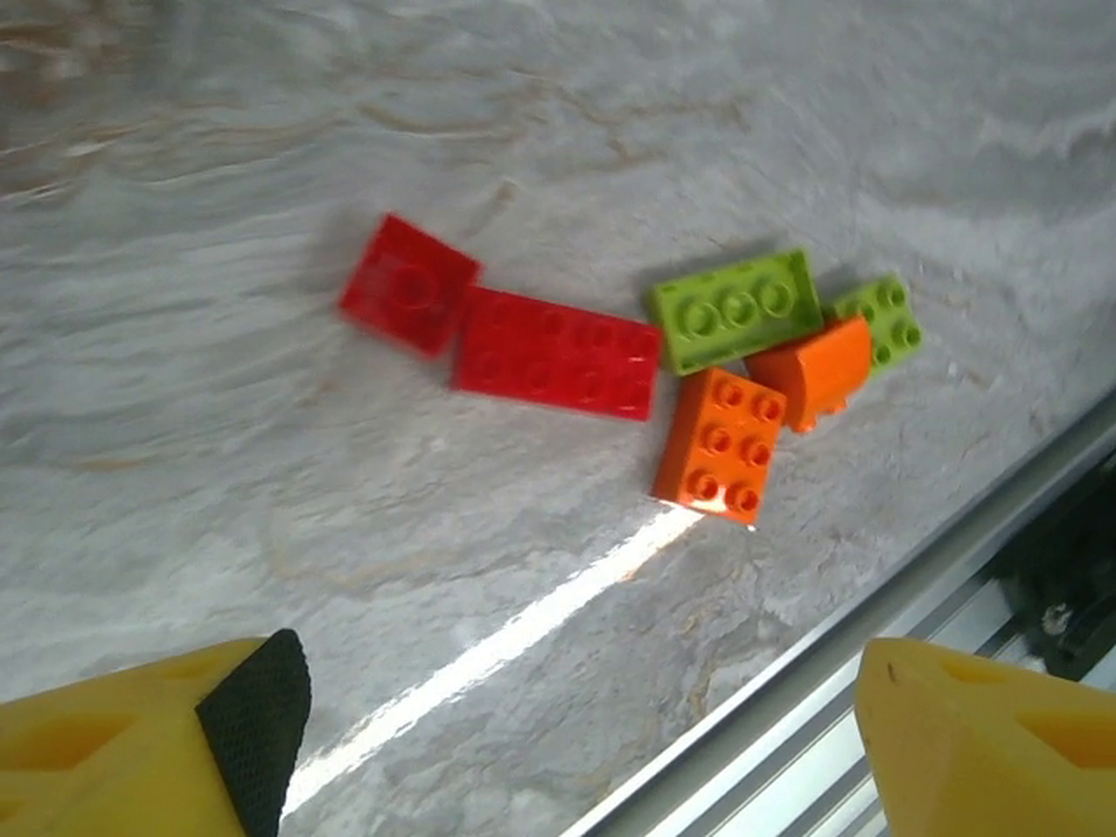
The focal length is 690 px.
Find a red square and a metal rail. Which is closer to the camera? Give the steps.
Red square: pixel (407, 285), depth ≈ 19.4 cm
Metal rail: pixel (977, 576), depth ≈ 29.6 cm
Comparison: 19.4 < 29.6
Closer: red square
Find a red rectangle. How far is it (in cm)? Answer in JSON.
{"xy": [558, 351], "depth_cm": 21.2}
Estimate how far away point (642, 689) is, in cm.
24.2
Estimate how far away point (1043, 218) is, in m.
0.309
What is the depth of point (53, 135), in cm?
18.4
